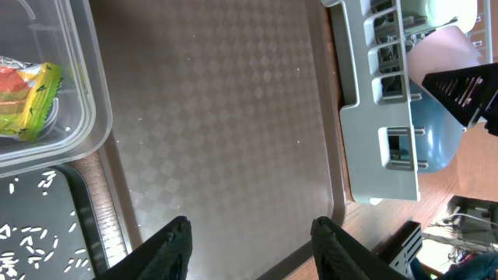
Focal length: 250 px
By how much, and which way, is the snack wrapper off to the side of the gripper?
Left 145 millimetres
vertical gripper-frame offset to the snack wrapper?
Up 35 millimetres
